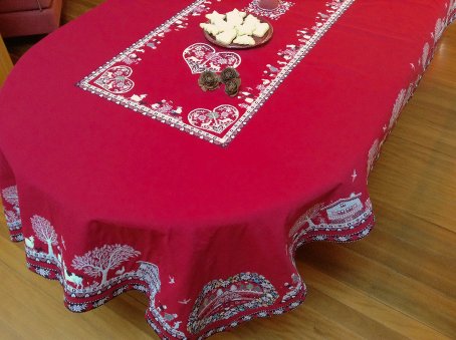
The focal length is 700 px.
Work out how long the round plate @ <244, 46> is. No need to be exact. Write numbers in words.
twenty centimetres
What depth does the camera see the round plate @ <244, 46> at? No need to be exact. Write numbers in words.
two hundred fifteen centimetres
